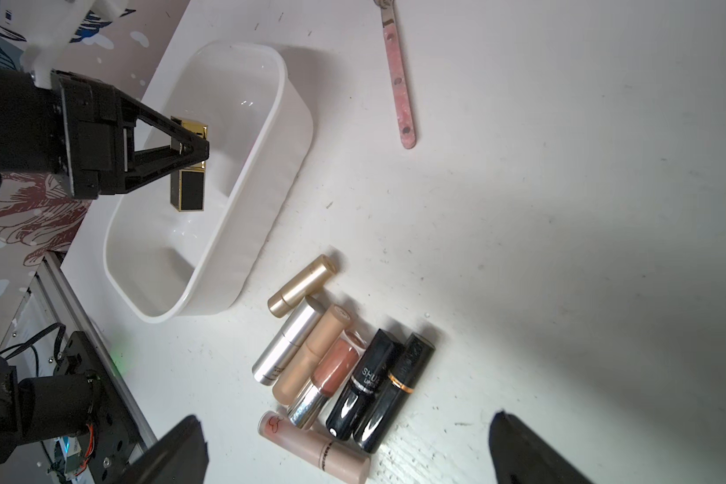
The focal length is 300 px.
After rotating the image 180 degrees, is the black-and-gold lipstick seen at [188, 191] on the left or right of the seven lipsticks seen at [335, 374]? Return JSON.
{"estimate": "right"}
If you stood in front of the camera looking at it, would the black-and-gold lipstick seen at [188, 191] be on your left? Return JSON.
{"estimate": "no"}
